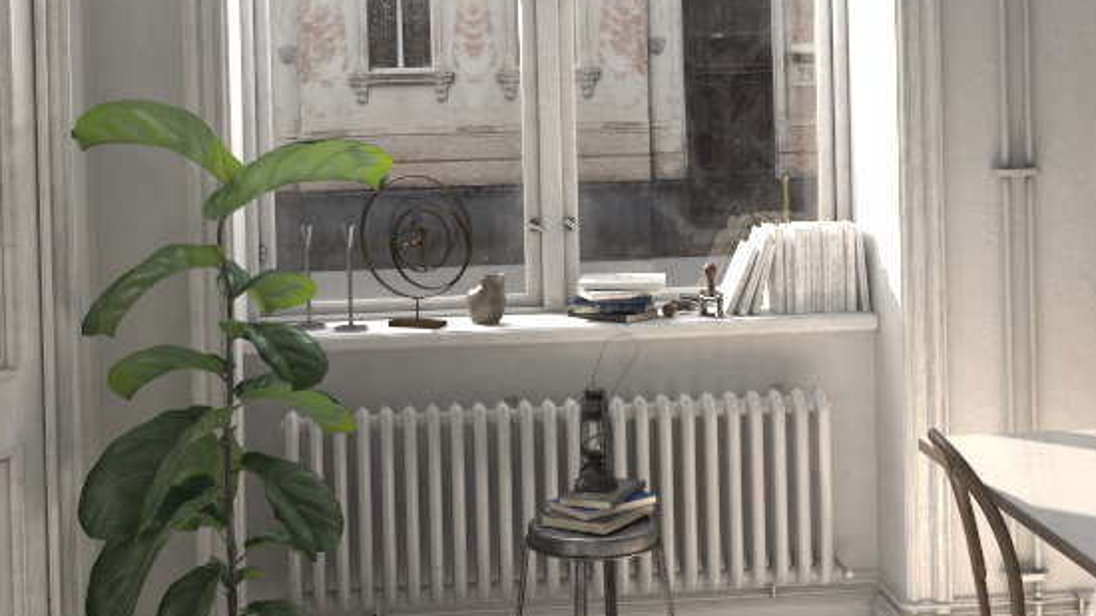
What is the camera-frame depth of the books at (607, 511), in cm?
450.3
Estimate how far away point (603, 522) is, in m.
4.48
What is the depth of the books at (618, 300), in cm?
505.4
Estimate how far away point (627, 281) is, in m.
5.05
